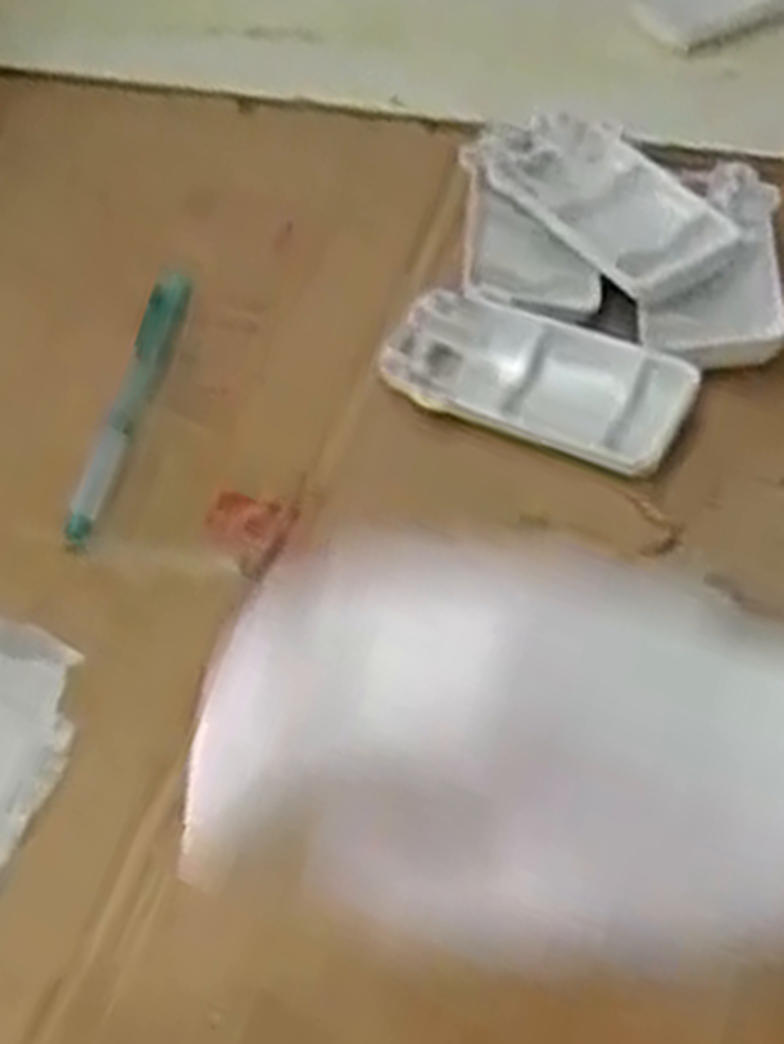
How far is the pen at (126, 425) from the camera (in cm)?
62.5
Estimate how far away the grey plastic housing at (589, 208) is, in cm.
66.5
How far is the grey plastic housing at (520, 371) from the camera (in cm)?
61.3
